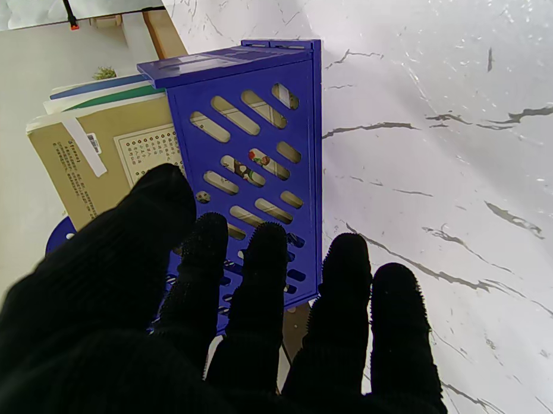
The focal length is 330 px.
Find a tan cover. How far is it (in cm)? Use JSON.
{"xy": [115, 152], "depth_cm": 23.6}
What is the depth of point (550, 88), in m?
0.119
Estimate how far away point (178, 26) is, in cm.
70.1
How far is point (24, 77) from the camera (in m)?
0.890
